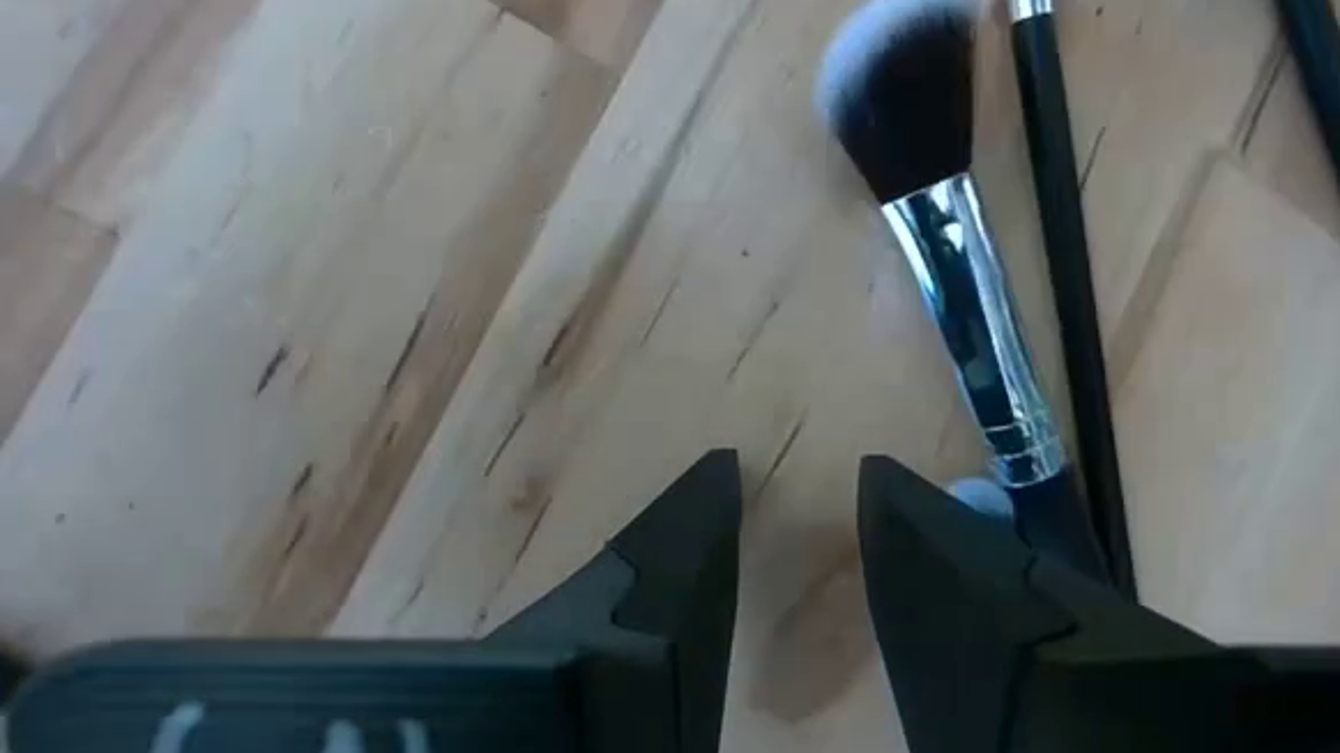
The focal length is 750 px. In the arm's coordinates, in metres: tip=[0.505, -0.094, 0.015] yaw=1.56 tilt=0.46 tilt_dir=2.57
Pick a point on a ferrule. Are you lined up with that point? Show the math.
Ferrule: pixel (1011, 440)
Spot straight below the gripper: (811, 495)
Offset right in the picture ≈ 0.022 m
Offset up in the picture ≈ 0.008 m
Picture right, in the arm's axes = (cos(yaw), sin(yaw)) = (cos(1.56), sin(1.56)) = (0.011, 1.000)
Picture up, in the arm's axes = (-sin(yaw), cos(yaw)) = (-1.000, 0.011)
Move = offset right × picture right + offset up × picture up = 0.022 × (0.011, 1.000) + 0.008 × (-1.000, 0.011) = (-0.008, 0.022) m
New position = tip + move = (0.505, -0.094) + (-0.008, 0.022) = (0.497, -0.072) m
Length of the move = √((-0.008)² + 0.022²) = 0.023 m
Lined up (within 0.02 m)? 0.023 ≥ 0.02, so no
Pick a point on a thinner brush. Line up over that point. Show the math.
Thinner brush: pixel (1060, 288)
Spot straight below the gripper: (811, 495)
Offset right in the picture ≈ 0.029 m
Offset up in the picture ≈ 0.028 m
Picture right, in the arm's axes = (cos(yaw), sin(yaw)) = (cos(1.56), sin(1.56)) = (0.011, 1.000)
Picture up, in the arm's axes = (-sin(yaw), cos(yaw)) = (-1.000, 0.011)
Move = offset right × picture right + offset up × picture up = 0.029 × (0.011, 1.000) + 0.028 × (-1.000, 0.011) = (-0.028, 0.029) m
New position = tip + move = (0.505, -0.094) + (-0.028, 0.029) = (0.477, -0.065) m
Length of the move = √((-0.028)² + 0.029²) = 0.040 m
Lined up before the move (within 0.02 m)? 0.040 ≥ 0.02, so no
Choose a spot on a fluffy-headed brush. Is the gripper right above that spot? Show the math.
Fluffy-headed brush: pixel (935, 196)
Spot straight below the gripper: (811, 495)
Offset right in the picture ≈ 0.010 m
Offset up in the picture ≈ 0.039 m
Picture right, in the arm's axes = (cos(yaw), sin(yaw)) = (cos(1.56), sin(1.56)) = (0.011, 1.000)
Picture up, in the arm's axes = (-sin(yaw), cos(yaw)) = (-1.000, 0.011)
Move = offset right × picture right + offset up × picture up = 0.010 × (0.011, 1.000) + 0.039 × (-1.000, 0.011) = (-0.039, 0.010) m
New position = tip + move = (0.505, -0.094) + (-0.039, 0.010) = (0.466, -0.084) m
Length of the move = √((-0.039)² + 0.010²) = 0.040 m
Lined up (within 0.02 m)? 0.040 ≥ 0.02, so no
